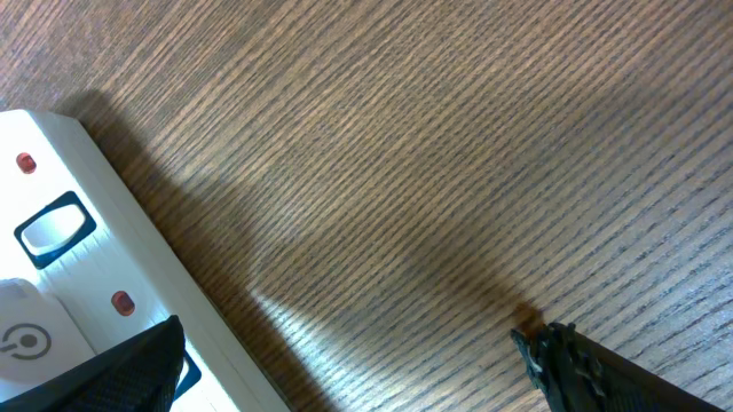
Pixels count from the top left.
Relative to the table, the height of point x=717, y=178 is 0.000 metres.
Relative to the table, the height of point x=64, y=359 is 0.039 metres.
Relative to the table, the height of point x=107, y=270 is 0.020 metres.
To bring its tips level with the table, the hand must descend 0.016 metres.
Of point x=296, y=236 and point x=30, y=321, point x=296, y=236 is lower.
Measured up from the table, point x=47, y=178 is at 0.020 metres.
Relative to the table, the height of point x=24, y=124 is 0.019 metres.
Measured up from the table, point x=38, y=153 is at 0.019 metres.
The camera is 0.106 metres above the table.
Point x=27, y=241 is 0.025 metres above the table.
